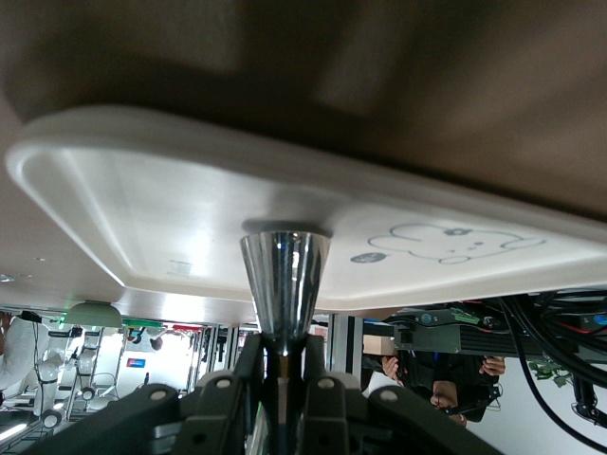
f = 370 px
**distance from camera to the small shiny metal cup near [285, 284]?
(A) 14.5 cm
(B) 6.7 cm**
A

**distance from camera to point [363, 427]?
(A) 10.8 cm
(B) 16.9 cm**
A

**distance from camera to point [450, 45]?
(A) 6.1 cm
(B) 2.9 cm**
A

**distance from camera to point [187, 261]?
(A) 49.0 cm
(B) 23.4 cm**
B

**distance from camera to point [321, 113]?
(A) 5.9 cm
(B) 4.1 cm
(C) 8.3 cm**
C

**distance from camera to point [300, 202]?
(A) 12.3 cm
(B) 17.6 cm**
A

